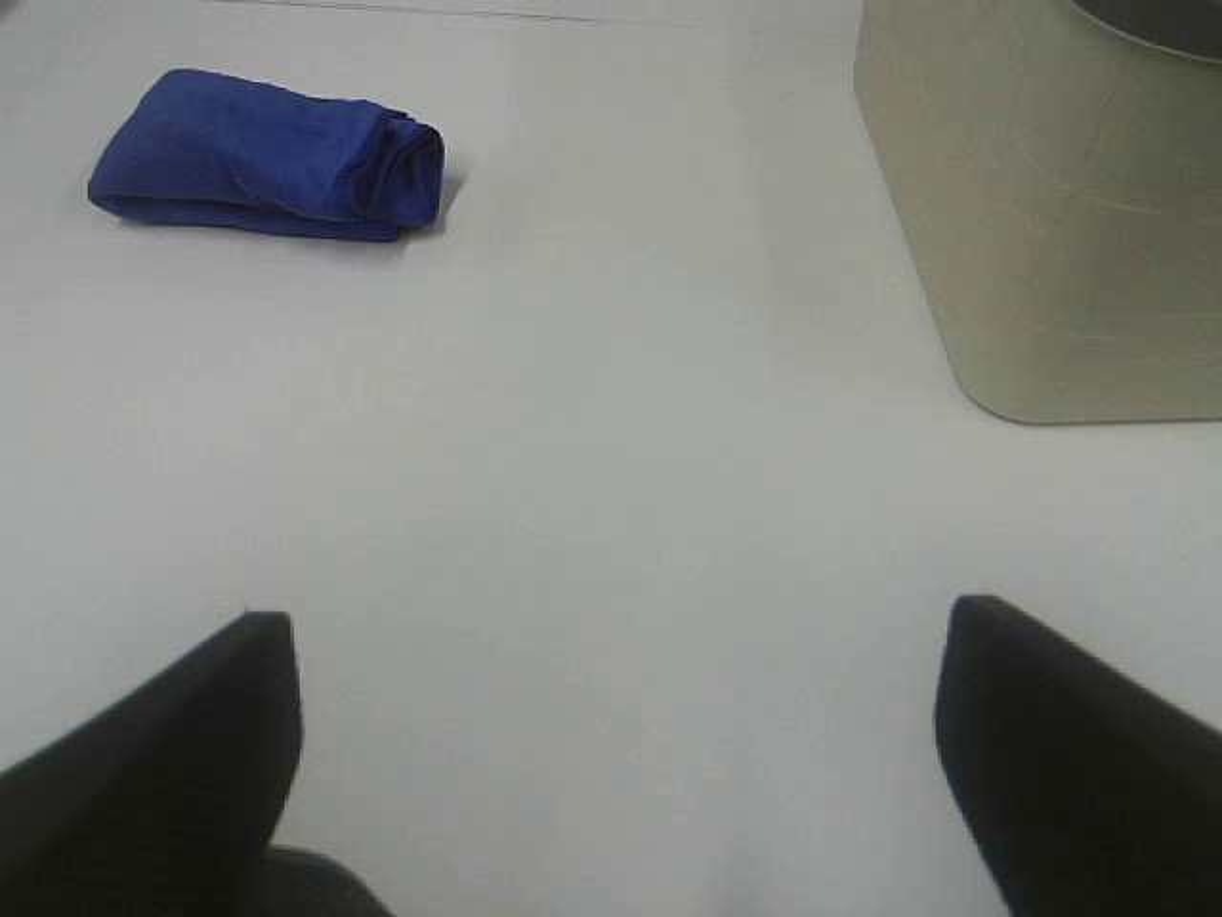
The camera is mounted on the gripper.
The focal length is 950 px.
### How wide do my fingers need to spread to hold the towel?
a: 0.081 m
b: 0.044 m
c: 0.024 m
a: 0.081 m

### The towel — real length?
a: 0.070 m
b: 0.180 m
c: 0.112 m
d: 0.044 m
b: 0.180 m

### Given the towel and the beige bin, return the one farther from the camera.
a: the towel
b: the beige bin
a: the towel

